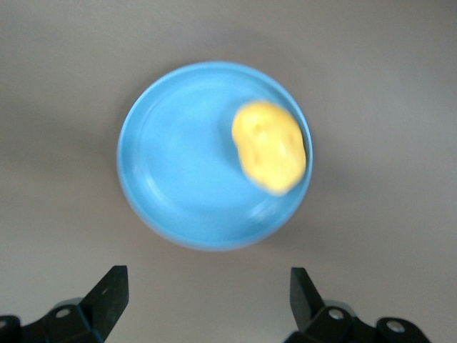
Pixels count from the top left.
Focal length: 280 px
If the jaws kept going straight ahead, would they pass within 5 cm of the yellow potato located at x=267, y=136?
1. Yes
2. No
2. No
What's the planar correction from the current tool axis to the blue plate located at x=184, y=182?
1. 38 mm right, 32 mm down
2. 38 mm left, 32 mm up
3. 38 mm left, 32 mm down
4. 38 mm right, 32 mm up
2. 38 mm left, 32 mm up
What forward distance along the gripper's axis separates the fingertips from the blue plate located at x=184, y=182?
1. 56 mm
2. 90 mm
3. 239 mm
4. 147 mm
4. 147 mm
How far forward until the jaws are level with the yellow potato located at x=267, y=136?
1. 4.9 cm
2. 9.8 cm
2. 9.8 cm
